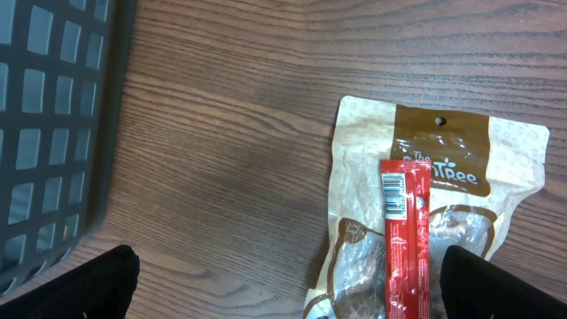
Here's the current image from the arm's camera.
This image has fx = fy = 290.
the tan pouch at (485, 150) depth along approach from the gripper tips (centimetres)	12.2
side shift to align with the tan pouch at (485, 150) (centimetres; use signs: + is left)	-14.9
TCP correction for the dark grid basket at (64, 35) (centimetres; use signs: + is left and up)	14.3, 6.3
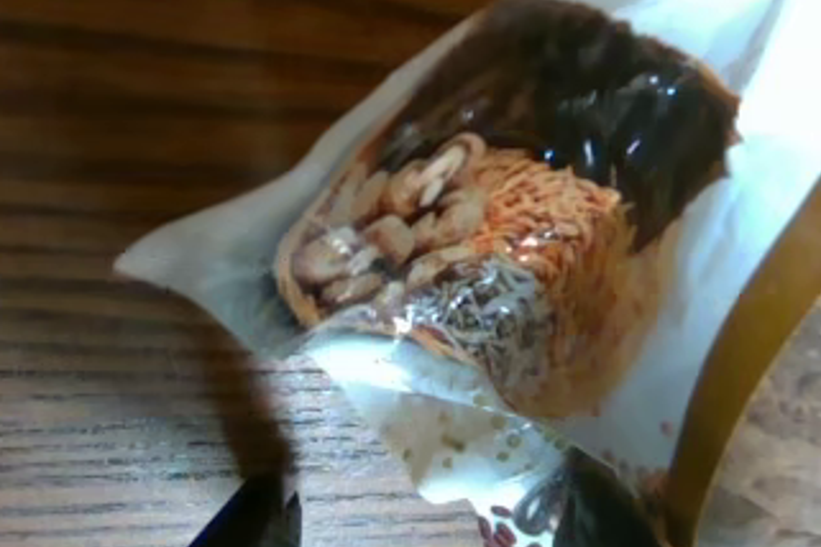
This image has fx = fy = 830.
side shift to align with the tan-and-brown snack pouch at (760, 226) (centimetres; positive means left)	-3.5
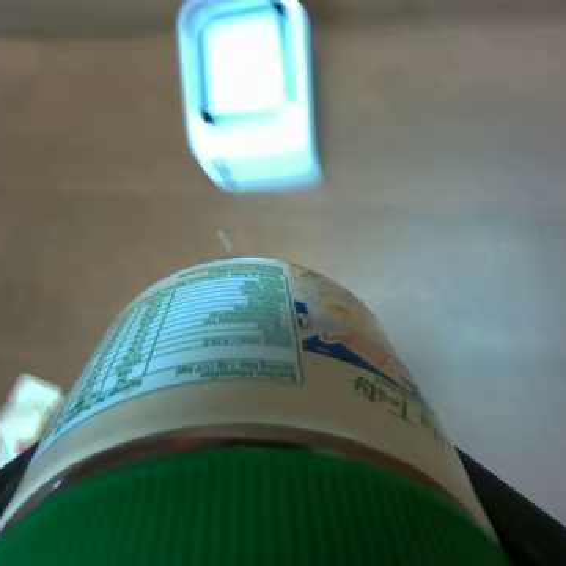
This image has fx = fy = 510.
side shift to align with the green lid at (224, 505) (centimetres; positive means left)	0.3
